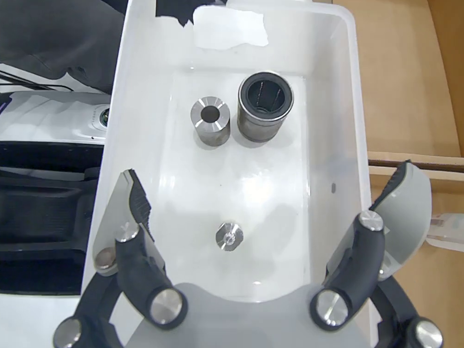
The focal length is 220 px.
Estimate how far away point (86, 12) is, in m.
0.373
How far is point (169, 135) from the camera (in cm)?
25.9
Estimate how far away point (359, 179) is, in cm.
16.7
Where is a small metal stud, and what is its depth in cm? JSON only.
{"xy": [229, 237], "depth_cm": 19.6}
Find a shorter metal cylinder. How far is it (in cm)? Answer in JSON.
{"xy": [211, 122], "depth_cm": 22.6}
